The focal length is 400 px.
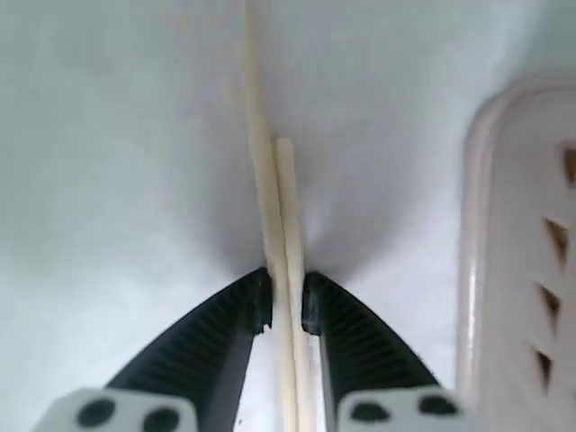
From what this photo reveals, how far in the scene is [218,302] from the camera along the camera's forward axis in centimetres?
11.5

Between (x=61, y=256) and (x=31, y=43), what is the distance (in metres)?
0.066

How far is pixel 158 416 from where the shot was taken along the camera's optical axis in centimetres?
7.5

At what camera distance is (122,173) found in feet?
0.420

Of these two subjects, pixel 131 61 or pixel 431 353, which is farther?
pixel 431 353

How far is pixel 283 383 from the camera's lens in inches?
5.87

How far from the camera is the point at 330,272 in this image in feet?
0.479

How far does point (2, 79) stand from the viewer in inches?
4.57

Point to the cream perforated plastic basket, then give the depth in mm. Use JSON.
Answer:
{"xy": [513, 224], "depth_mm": 130}

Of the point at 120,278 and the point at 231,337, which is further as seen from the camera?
the point at 120,278

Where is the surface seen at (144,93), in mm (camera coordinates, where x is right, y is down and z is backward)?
(-45, -36, -120)

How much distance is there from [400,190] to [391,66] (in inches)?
1.55

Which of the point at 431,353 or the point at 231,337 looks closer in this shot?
the point at 231,337

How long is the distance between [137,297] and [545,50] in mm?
154

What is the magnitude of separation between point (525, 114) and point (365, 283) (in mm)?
75

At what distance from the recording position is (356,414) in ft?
0.252

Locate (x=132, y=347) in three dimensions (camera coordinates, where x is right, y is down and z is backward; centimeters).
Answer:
(-6.1, 4.9, -15.2)

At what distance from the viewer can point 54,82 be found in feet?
0.385
